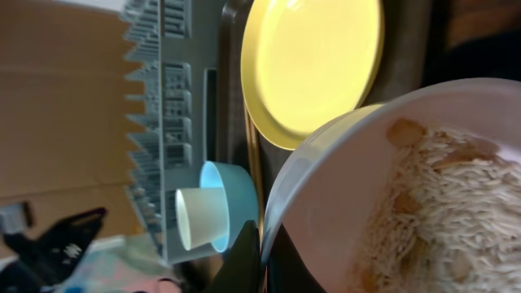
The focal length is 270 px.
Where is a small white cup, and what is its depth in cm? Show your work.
Location: (201, 204)
Endpoints: (199, 188), (205, 243)
Size in the image = √((205 - 199)² + (243 - 188)²) = 55 px
Physical size ≈ 6.7 cm
Depth = focal length · physical size / size in the image = 270 · 6.7 / 55 = 32.9 cm
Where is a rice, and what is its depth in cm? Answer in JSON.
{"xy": [440, 247], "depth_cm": 13.5}
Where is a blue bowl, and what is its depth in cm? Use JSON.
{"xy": [226, 176], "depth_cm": 32.4}
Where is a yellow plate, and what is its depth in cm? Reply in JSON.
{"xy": [313, 41], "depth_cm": 24.4}
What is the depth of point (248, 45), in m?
0.31
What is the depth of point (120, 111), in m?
0.92
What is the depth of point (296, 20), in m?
0.26
